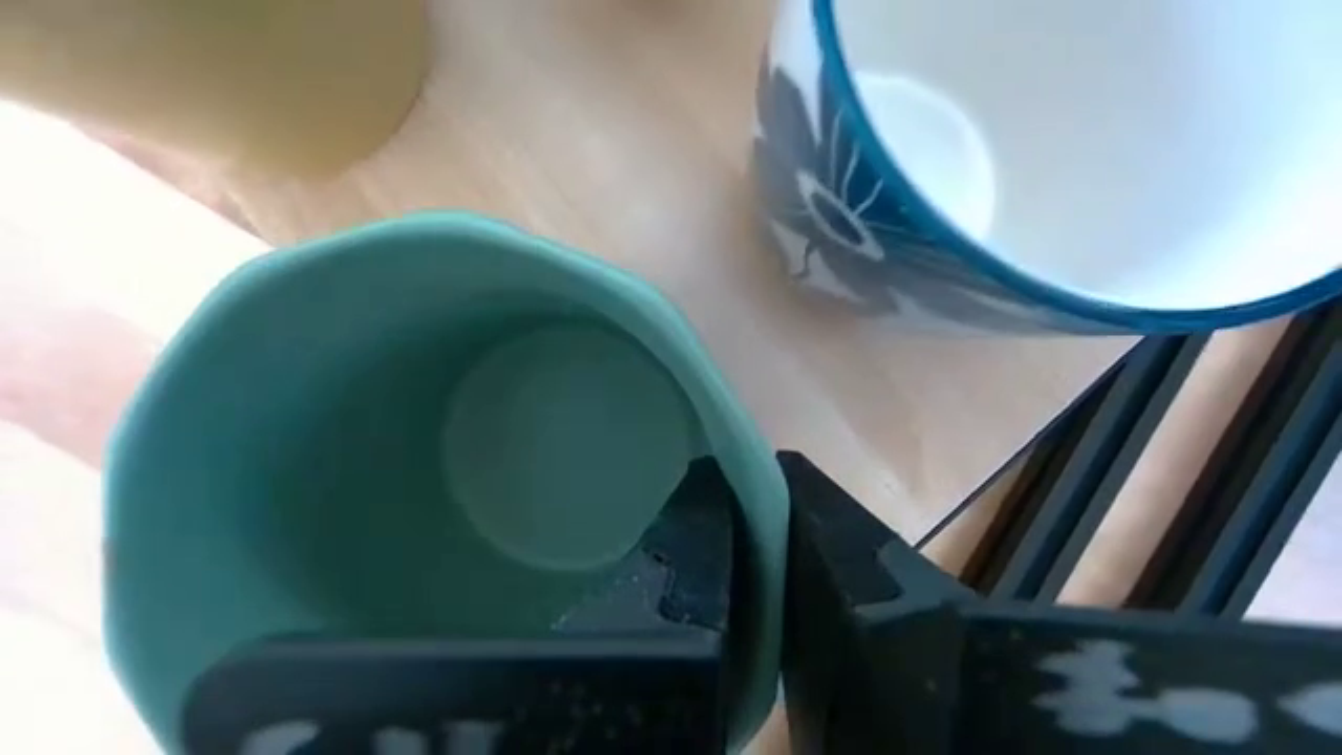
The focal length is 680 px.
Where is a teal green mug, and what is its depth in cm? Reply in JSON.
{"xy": [430, 405], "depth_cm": 14.2}
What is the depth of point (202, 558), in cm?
9.8
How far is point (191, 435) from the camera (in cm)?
9.4
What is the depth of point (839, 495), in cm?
8.6
